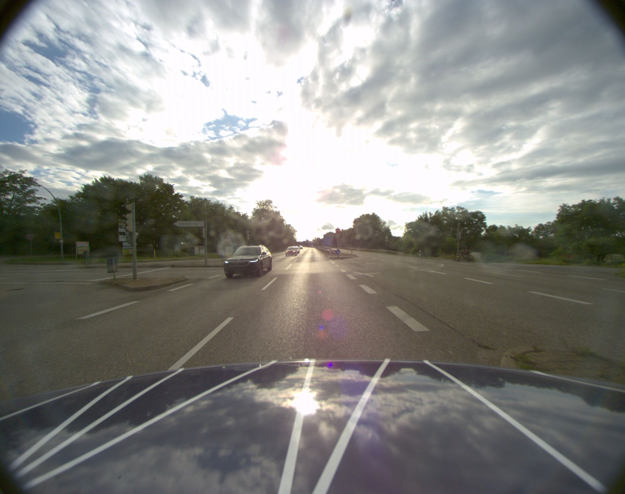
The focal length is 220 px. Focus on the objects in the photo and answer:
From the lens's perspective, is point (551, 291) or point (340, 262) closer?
point (551, 291)

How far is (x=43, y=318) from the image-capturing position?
5.71 meters

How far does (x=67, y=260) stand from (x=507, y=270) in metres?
42.7

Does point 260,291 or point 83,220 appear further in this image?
point 83,220

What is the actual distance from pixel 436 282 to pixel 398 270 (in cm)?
448

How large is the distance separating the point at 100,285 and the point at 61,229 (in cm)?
2757

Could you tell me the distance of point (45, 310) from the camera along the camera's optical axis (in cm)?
649

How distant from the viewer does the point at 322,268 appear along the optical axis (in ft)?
50.2

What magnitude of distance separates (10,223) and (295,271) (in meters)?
44.6

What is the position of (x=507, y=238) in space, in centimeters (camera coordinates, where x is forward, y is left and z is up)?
(6690, -5920, 319)

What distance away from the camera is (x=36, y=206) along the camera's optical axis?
112ft

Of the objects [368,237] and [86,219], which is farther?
[368,237]

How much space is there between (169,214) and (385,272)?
35873 mm

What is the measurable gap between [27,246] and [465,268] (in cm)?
5874

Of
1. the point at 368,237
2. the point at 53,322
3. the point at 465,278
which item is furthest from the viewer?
the point at 368,237

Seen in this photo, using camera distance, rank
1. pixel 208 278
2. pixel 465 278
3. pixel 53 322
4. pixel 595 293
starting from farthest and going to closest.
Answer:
pixel 208 278
pixel 465 278
pixel 595 293
pixel 53 322

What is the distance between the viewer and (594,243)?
34.3 metres

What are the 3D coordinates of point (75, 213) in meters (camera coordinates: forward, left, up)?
(27.07, 29.45, 4.44)

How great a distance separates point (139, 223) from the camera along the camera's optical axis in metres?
33.4

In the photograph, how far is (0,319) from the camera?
226 inches

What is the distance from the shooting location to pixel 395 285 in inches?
340

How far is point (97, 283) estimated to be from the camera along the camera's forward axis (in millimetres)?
11533

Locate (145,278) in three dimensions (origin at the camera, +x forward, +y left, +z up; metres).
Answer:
(12.67, 9.72, -1.70)
